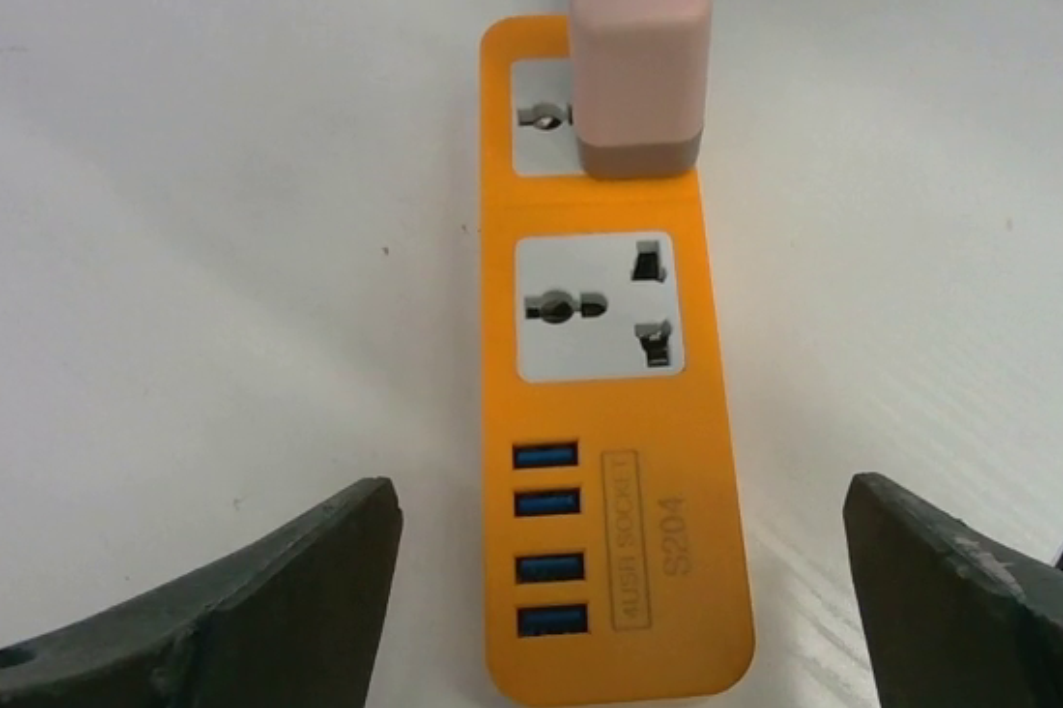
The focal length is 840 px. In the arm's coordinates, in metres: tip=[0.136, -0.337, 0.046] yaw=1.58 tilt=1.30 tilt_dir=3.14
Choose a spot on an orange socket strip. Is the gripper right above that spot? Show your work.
Orange socket strip: at (617, 589)
Spot straight below the gripper: (622, 507)
Error right in the picture ≈ 0.000 m
Error up in the picture ≈ -0.015 m
Picture right, in the arm's axes = (cos(yaw), sin(yaw)) = (cos(1.58), sin(1.58)) = (-0.009, 1.000)
Picture up, in the arm's axes = (-sin(yaw), cos(yaw)) = (-1.000, -0.009)
Move = error right × picture right + error up × picture up = 0.000 × (-0.009, 1.000) + (-0.015) × (-1.000, -0.009) = (0.015, 0.000) m
Target = tip + move = (0.136, -0.337) + (0.015, 0.000) = (0.151, -0.337) m
Length of the move = √(0.015² + 0.000²) = 0.015 m
Lined up (within 0.02 m)? 0.015 < 0.02, so yes
